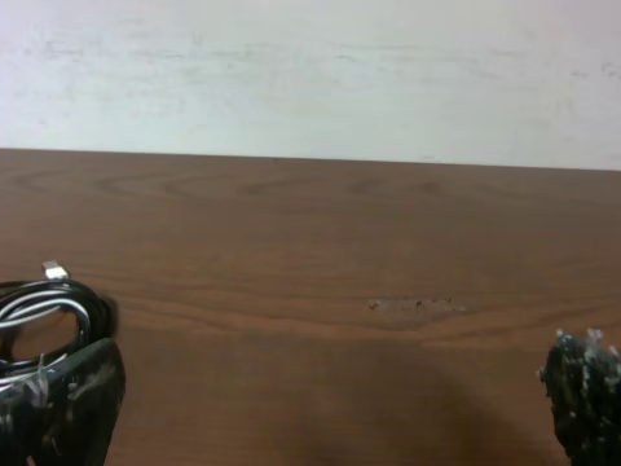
The point at (89,379) or the point at (450,27): which one is nearer the camera?
[A] the point at (89,379)
[B] the point at (450,27)

A

Report the depth value at the point at (339,45).
[A] 52 cm
[B] 104 cm

A

Next: the point at (83,80) or the point at (444,34), which is closer to the camera?
[A] the point at (444,34)
[B] the point at (83,80)

A

How far is the point at (559,45) from me, looking through this camera?
[A] 98 cm
[B] 50 cm

B

I need the actual distance from the point at (450,27) to the point at (89,379), not the on-screen one.
[A] 508 cm
[B] 241 cm
[C] 54 cm
[D] 114 cm

C

What's the camera's distance to the point at (604,341)?
[A] 18 cm
[B] 54 cm
[C] 95 cm
[D] 31 cm

D

